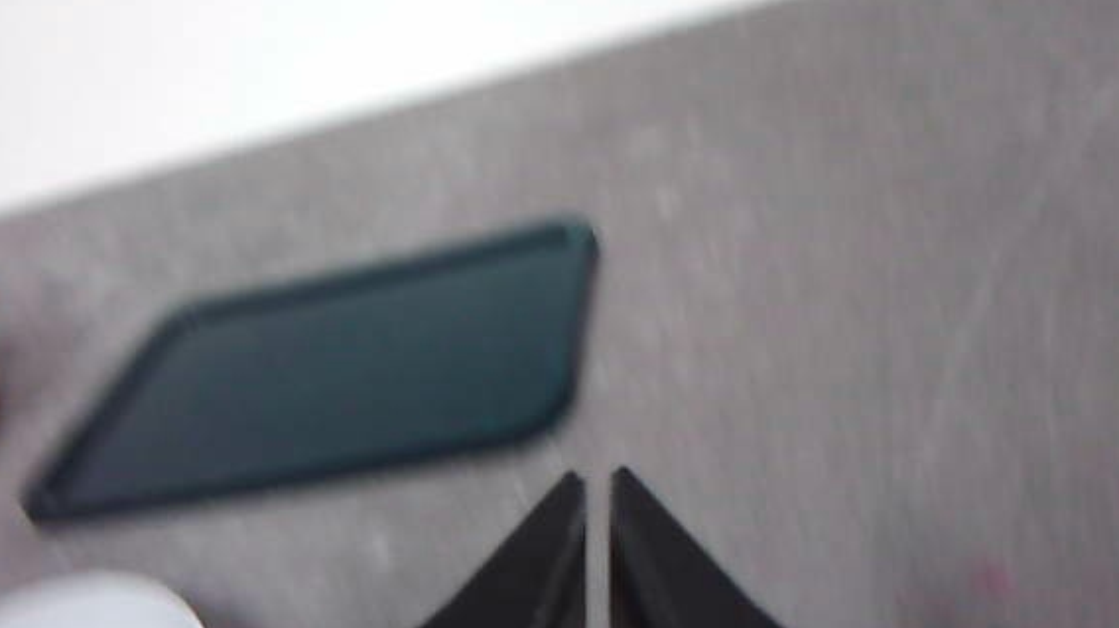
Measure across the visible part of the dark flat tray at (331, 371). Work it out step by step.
Actual size ≈ 26.5 cm
Edge pixels: (68, 441), (586, 320)
Size in pixels = √((586 − 68)² + (441 − 320)²) = 532 px
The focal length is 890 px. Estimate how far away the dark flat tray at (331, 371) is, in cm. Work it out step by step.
Distance = focal length × actual size / size in pixels = 890 × 26.5 / 532 = 44.3 cm
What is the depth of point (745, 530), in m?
0.278
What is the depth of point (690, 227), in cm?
44.2
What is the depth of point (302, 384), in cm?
42.3
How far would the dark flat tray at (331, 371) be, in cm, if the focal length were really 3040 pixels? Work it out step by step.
Distance = focal length × actual size / size in pixels = 3040 × 26.5 / 532 = 151.4 cm
